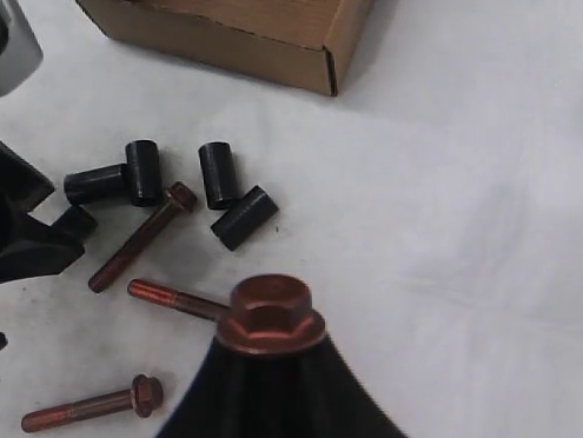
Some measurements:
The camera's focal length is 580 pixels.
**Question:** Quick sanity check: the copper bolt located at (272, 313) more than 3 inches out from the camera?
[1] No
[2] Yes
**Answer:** [2] Yes

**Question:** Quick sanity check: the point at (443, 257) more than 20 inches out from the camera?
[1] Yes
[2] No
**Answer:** [2] No

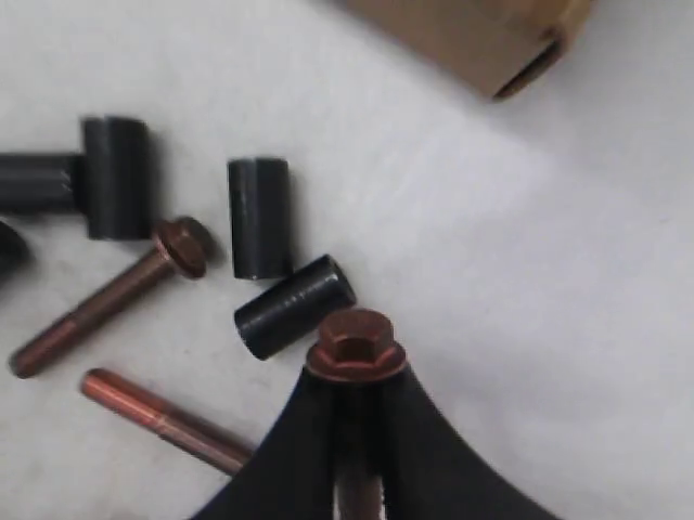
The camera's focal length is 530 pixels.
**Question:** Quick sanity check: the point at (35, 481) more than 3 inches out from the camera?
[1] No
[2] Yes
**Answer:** [2] Yes

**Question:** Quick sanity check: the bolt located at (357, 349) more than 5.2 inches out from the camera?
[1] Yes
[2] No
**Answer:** [2] No

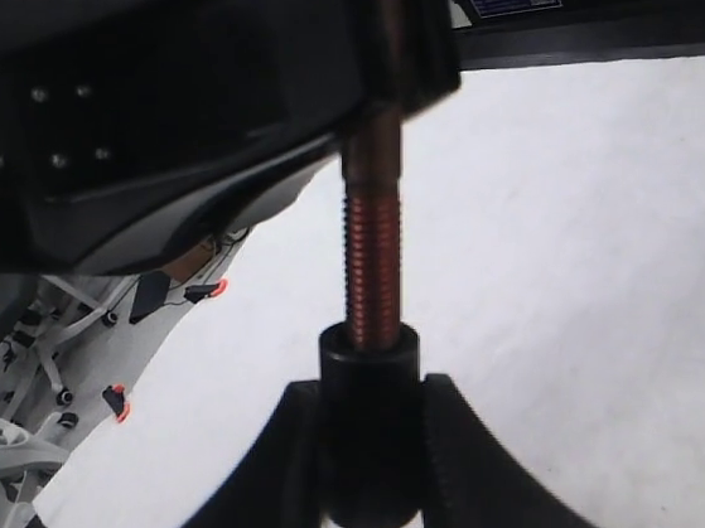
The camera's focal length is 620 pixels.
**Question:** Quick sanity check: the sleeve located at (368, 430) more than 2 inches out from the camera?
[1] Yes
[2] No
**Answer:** [1] Yes

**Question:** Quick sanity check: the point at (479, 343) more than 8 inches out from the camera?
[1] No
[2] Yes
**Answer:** [2] Yes

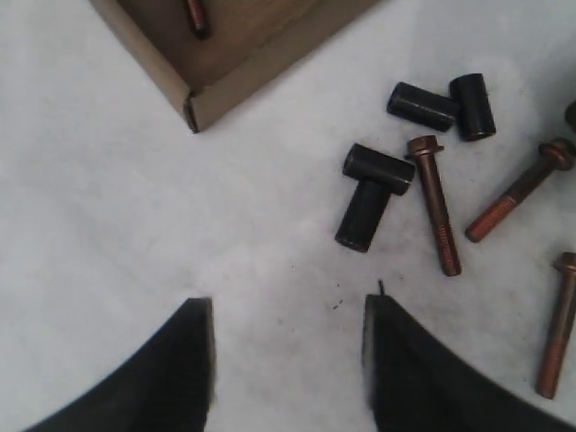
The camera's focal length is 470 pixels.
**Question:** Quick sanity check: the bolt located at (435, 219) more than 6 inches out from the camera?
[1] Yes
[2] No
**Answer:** [1] Yes

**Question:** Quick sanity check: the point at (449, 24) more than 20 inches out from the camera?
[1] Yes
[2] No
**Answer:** [2] No

